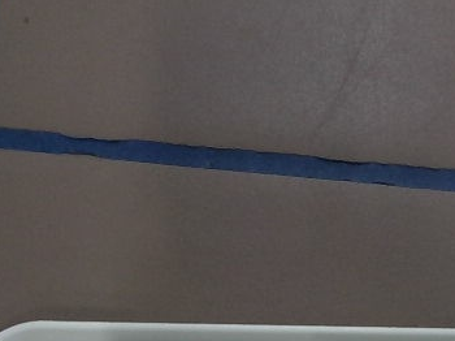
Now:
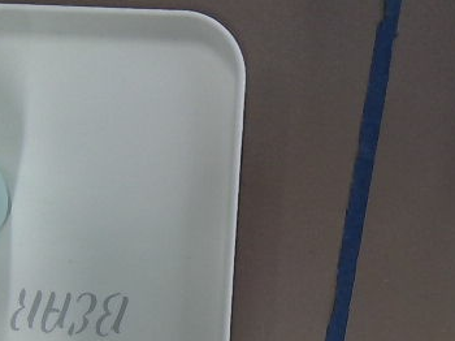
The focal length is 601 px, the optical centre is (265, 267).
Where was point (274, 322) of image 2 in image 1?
out of view
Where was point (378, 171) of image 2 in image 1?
out of view
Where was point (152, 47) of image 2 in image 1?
out of view
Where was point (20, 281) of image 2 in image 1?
out of view
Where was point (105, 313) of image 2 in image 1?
out of view
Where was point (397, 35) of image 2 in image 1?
out of view
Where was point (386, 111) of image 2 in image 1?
out of view
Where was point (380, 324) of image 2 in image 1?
out of view
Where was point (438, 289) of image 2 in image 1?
out of view
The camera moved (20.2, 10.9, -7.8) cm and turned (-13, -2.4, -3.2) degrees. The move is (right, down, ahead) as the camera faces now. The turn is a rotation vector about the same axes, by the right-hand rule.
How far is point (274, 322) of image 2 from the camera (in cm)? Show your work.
In image 1: out of view, so can't triangulate
Depth ≈ 32.3 cm
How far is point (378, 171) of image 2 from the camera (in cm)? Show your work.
In image 1: out of view, so can't triangulate
Depth ≈ 31.5 cm
